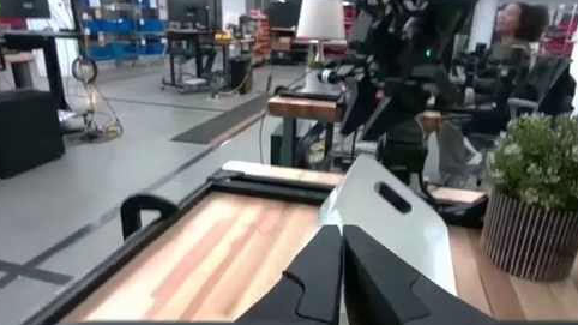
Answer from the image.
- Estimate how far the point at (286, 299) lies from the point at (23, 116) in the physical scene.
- Looks like 356.6 cm.
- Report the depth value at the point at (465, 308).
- 5.9 cm from the camera.
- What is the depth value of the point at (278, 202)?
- It's about 76.9 cm away.
